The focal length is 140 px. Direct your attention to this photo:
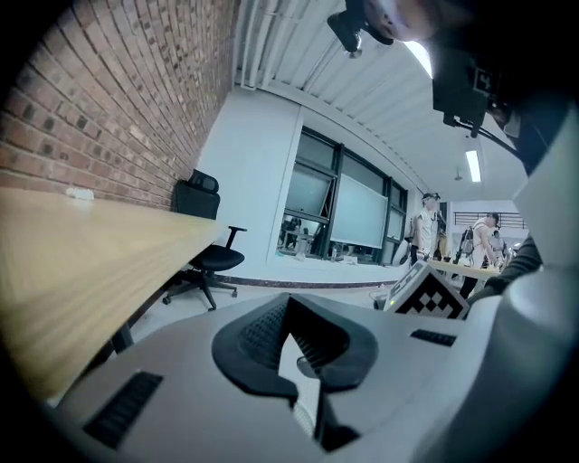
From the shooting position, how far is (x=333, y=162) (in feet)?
7.78

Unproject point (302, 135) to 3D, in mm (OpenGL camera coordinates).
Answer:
(273, 1660, -2135)

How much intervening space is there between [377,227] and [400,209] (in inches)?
43.64

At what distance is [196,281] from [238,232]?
68.5 centimetres

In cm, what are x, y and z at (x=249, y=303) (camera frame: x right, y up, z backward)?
(-2.7, -5.3, -8.8)

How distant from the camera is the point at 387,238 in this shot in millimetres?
2927

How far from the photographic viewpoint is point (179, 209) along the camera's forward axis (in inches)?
37.68

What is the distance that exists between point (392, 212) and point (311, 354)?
3.96 m

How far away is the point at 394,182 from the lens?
118.16 inches

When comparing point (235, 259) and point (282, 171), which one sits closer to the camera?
point (235, 259)

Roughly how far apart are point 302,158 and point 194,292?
225.3cm

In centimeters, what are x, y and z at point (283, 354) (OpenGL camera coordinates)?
(-2.2, -79.0, -67.3)

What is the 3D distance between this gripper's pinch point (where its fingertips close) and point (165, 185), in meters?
1.24

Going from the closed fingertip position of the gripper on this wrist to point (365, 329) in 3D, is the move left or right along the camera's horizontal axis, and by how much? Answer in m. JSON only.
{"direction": "right", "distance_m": 0.032}

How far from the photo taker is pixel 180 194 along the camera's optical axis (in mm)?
963

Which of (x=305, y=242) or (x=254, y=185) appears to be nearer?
(x=254, y=185)

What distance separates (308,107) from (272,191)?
1.48 meters

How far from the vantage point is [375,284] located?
7.912ft

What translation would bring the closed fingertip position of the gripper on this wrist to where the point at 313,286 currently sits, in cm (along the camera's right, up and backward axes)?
(37.3, -78.3, -176.8)

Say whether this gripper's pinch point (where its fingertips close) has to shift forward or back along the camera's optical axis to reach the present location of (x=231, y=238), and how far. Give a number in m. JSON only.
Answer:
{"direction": "forward", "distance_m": 1.227}

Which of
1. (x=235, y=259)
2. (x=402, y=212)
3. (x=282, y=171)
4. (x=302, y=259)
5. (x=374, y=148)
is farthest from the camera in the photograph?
(x=402, y=212)

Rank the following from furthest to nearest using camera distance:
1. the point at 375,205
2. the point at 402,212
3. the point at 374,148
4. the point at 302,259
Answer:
the point at 402,212 → the point at 375,205 → the point at 374,148 → the point at 302,259

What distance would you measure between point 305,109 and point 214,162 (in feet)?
5.17

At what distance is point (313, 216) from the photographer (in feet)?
7.30

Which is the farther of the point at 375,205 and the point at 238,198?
the point at 375,205

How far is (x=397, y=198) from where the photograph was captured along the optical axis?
3147 mm

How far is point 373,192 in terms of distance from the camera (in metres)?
2.69
